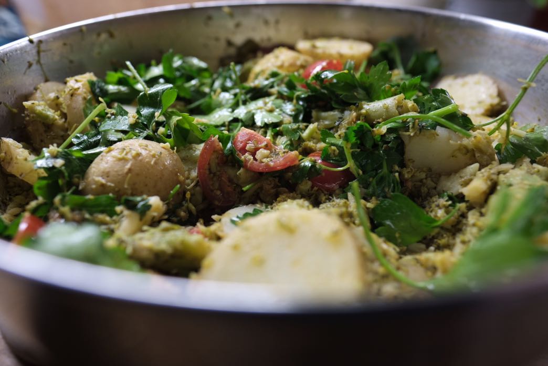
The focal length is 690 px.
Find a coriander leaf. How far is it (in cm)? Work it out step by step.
Location: (80, 245)
Edge pixels: (38, 232), (139, 266)
Size in the image = √((139 − 38)² + (266 − 232)²) = 107 px
Real size ≈ 3.2 cm
Distance = focal length × real size / size in the image = 690 × 3.2 / 107 = 20.6 cm
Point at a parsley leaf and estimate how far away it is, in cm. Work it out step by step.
Location: (402, 220)
Edge pixels: (371, 210), (432, 230)
Size in the image = √((432 − 371)² + (230 − 210)²) = 64 px
Real size ≈ 2.3 cm
Distance = focal length × real size / size in the image = 690 × 2.3 / 64 = 24.8 cm
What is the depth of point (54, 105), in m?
0.30
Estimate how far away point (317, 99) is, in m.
0.30
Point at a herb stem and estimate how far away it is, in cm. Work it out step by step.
Location: (376, 248)
Edge pixels: (350, 184), (420, 288)
Size in the image = √((420 − 350)² + (288 − 184)²) = 125 px
Real size ≈ 3.9 cm
Distance = focal length × real size / size in the image = 690 × 3.9 / 125 = 21.5 cm
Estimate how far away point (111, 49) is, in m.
0.36
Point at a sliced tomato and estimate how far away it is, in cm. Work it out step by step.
Location: (215, 175)
Edge pixels: (207, 141), (224, 206)
Size in the image = √((224 − 207)² + (206 − 141)²) = 67 px
Real size ≈ 2.7 cm
Distance = focal length × real size / size in the image = 690 × 2.7 / 67 = 27.8 cm
